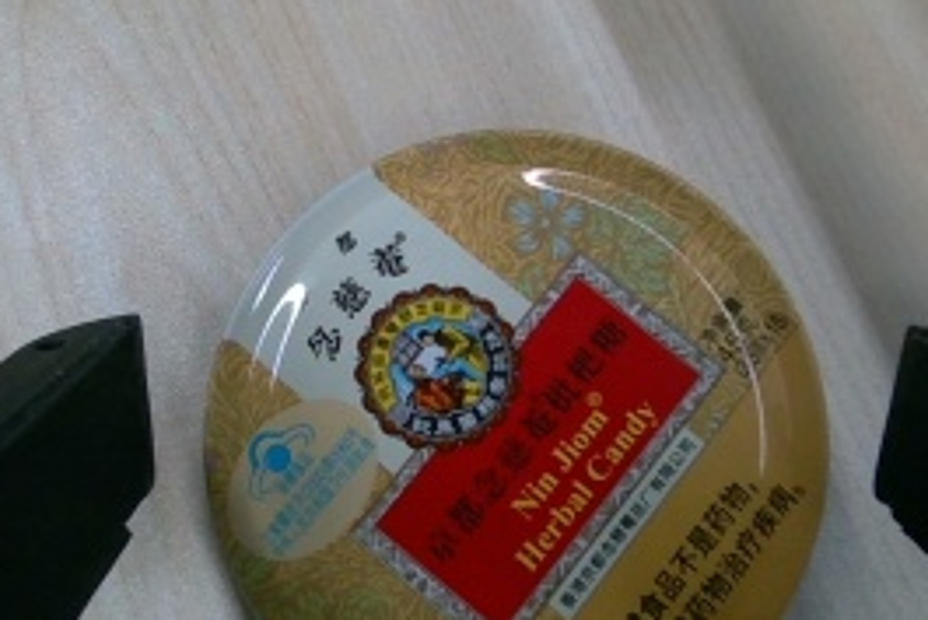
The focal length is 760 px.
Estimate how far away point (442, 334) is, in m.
0.087
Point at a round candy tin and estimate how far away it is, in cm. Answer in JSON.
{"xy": [516, 415], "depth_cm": 8.5}
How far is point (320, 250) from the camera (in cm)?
8.7
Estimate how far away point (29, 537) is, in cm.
6.3
